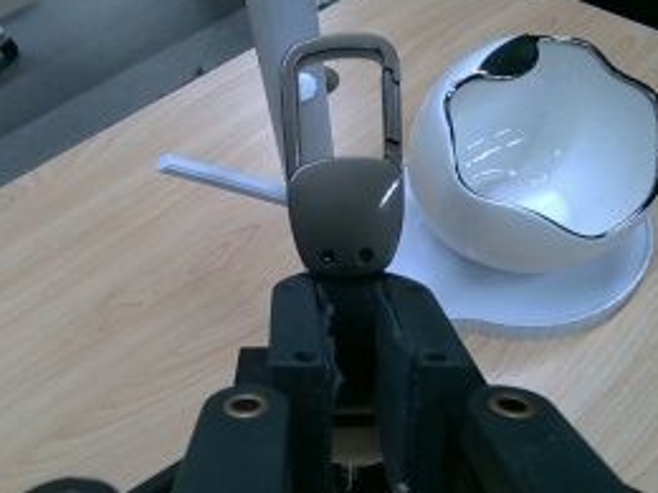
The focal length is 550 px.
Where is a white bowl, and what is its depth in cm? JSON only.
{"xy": [535, 163], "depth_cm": 35.0}
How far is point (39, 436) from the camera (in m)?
0.322
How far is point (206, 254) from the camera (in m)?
0.385
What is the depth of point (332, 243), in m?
0.120
